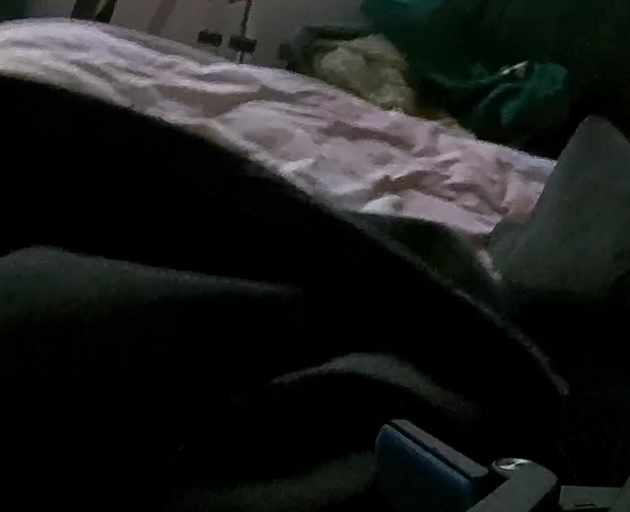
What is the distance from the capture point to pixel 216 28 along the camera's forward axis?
1.34m

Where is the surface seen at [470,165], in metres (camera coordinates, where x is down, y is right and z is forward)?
(-0.091, 0.161, 0.658)

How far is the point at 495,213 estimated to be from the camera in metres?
0.59

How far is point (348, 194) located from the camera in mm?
507

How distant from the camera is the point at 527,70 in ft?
4.66

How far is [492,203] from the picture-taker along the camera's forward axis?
0.60 metres

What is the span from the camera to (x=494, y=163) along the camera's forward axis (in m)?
0.68

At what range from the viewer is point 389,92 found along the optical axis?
1.47 metres

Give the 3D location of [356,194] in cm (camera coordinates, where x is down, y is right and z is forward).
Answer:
(-4.7, 3.3, 51.3)

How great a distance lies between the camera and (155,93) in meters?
0.54

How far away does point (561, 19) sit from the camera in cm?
163.9
